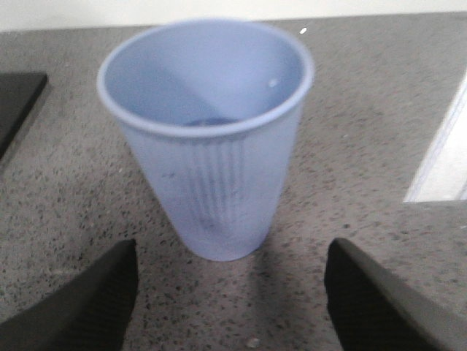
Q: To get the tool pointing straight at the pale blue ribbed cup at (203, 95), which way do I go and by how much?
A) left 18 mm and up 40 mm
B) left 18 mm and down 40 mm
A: A)
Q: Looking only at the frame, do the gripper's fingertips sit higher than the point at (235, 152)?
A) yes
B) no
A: B)
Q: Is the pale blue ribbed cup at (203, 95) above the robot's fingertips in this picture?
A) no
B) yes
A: B)
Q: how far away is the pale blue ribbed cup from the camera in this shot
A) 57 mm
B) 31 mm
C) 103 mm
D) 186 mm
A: D)
